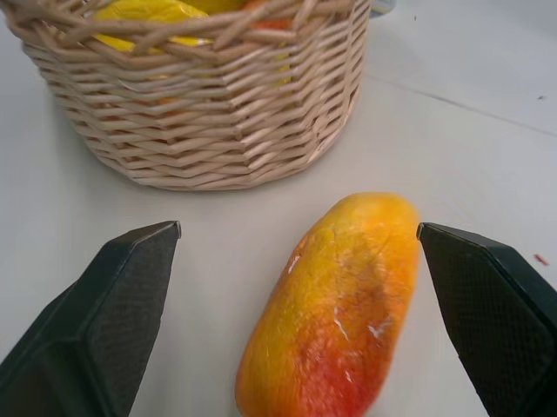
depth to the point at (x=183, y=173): 19.2 centimeters.
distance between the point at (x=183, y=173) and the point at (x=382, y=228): 11.2 centimeters.
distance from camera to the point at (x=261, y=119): 16.7 centimeters.
